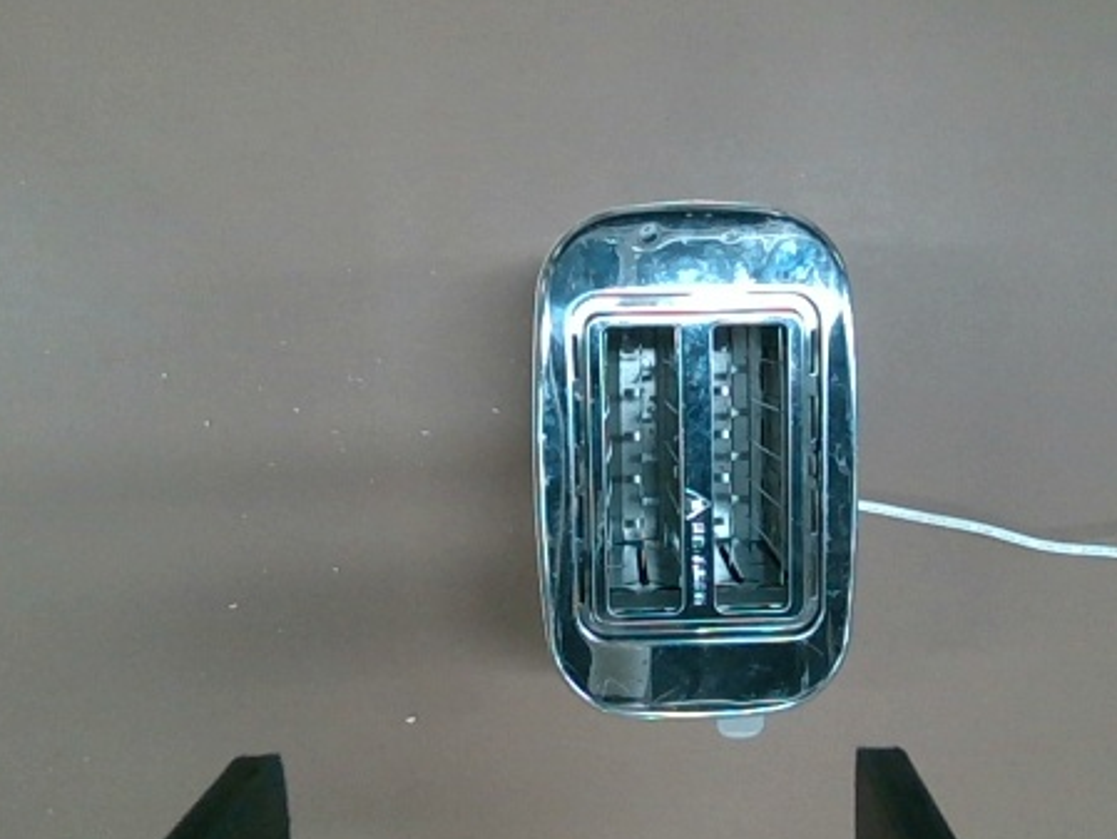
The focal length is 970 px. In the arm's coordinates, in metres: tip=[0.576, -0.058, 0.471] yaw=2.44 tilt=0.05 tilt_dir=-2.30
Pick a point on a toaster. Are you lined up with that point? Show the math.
Toaster: pixel (692, 489)
Where the gripper would land: (606, 500)
Error right in the picture ~ 0.042 m
Error up in the picture ~ 0.005 m
Picture right, in the arm's axes = (cos(yaw), sin(yaw)) = (cos(2.44), sin(2.44)) = (-0.764, 0.645)
Picture up, in the arm's axes = (-sin(yaw), cos(yaw)) = (-0.645, -0.764)
Move = error right * picture right + error up * picture up = 0.042 * (-0.764, 0.645) + 0.005 * (-0.645, -0.764) = (-0.035, 0.023) m
New position = tip + move = (0.576, -0.058) + (-0.035, 0.023) = (0.541, -0.035) m
Length of the move = sqrt((-0.035)**2 + 0.023**2) = 0.042 m
Lined up (within 0.02 m)? 0.042 >= 0.02, so no
